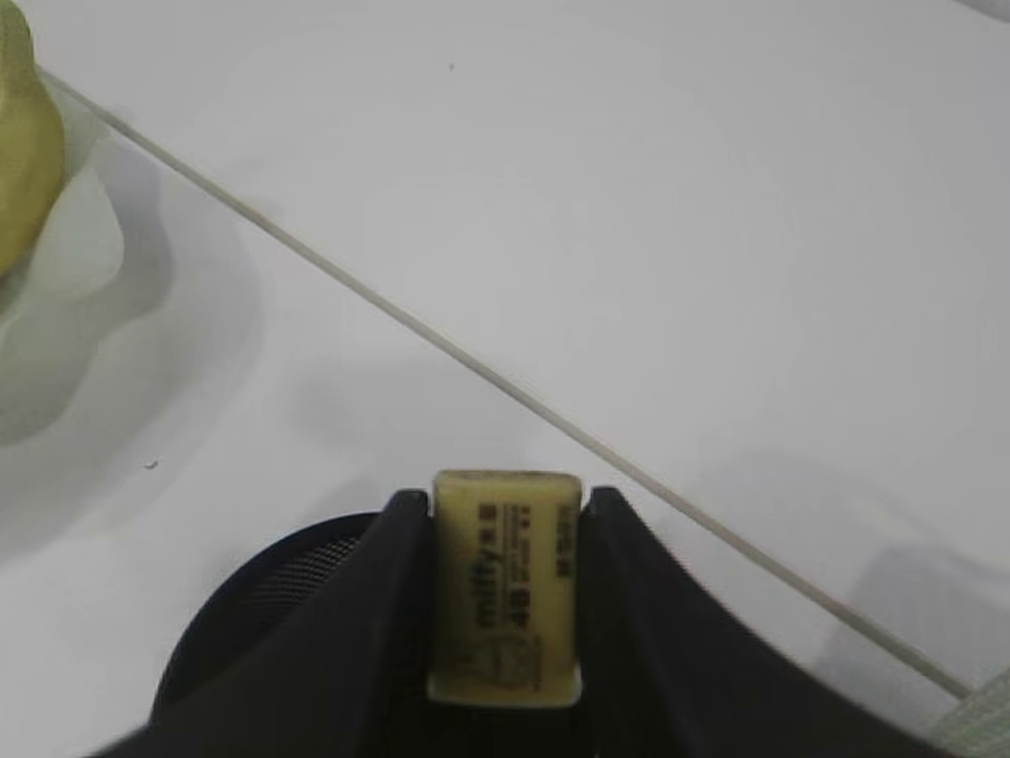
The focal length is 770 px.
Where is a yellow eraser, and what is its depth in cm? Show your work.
Pixel: (505, 586)
Opposite edges: (504, 708), (506, 471)
Size in the image = sqrt((506 - 504)**2 + (708 - 471)**2) = 237 px
Actual size ~ 3.3 cm
Depth = focal length * actual size / size in the image = 770 * 3.3 / 237 = 10.7 cm
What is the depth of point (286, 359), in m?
0.318
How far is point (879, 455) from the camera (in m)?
0.343
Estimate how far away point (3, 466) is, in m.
0.269
